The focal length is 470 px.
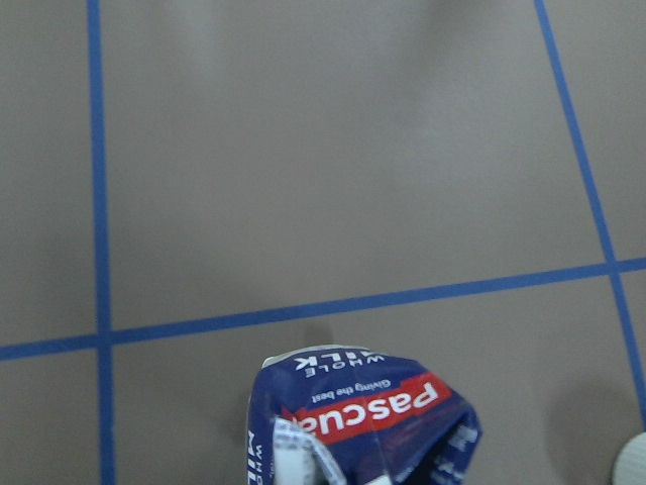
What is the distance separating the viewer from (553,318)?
37.5 cm

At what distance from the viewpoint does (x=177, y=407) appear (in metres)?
0.330

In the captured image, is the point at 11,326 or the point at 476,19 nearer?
the point at 11,326

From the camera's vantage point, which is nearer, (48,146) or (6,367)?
(6,367)

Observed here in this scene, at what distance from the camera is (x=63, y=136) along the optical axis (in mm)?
360

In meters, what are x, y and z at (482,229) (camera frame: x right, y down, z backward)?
(0.130, -0.013, -0.383)

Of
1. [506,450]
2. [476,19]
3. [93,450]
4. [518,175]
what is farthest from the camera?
[476,19]

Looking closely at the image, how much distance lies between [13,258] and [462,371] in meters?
0.342

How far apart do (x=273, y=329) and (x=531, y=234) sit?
224mm

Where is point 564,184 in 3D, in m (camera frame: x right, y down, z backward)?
(0.205, -0.052, -0.399)

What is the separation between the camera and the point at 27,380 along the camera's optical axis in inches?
12.71

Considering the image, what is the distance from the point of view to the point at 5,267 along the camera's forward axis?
0.336m

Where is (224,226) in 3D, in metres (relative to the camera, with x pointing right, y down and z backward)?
(-0.076, -0.014, -0.360)

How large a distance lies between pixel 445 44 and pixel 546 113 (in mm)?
107

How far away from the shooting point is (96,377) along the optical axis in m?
0.328

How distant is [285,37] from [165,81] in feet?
0.349

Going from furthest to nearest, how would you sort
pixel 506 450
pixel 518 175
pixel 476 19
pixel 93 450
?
1. pixel 476 19
2. pixel 518 175
3. pixel 506 450
4. pixel 93 450

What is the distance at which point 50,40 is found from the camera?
0.375m

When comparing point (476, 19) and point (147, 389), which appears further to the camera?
point (476, 19)

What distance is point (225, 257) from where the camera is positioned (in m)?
0.355

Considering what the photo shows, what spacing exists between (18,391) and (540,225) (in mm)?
412

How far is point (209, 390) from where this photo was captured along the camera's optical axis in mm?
335

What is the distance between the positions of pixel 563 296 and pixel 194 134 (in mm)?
323
